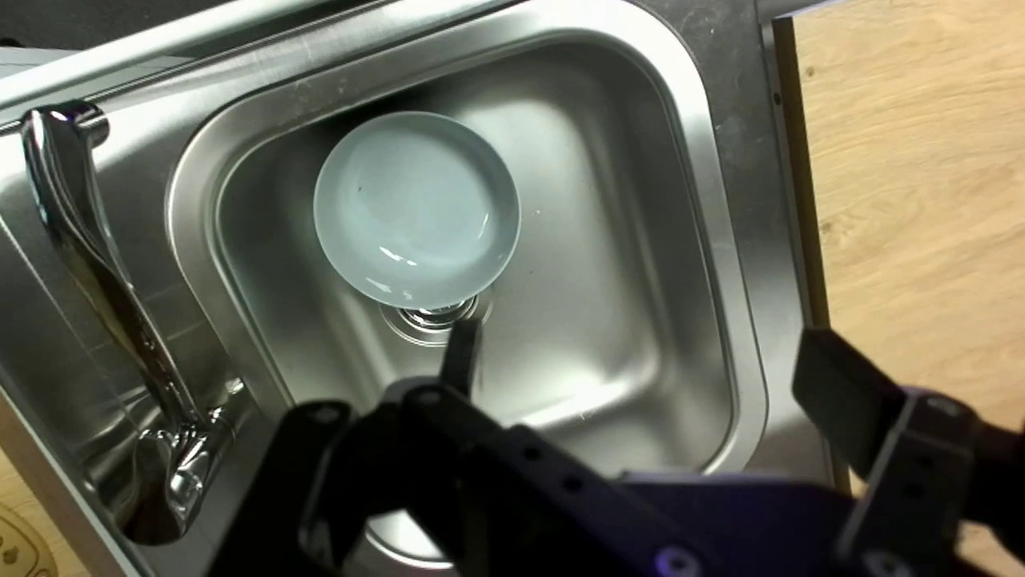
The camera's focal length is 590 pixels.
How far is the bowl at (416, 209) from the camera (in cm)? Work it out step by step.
Real size: about 18.4 cm
Opposite edges: (343, 138), (489, 284)
Size in pixels = sqrt((489 - 343)^2 + (284 - 138)^2) = 206 px
Depth = focal length * real size / size in pixels = 590 * 18.4 / 206 = 52.7 cm
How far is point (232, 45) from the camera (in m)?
0.430
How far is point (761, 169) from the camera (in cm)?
49.8
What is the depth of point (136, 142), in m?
0.443
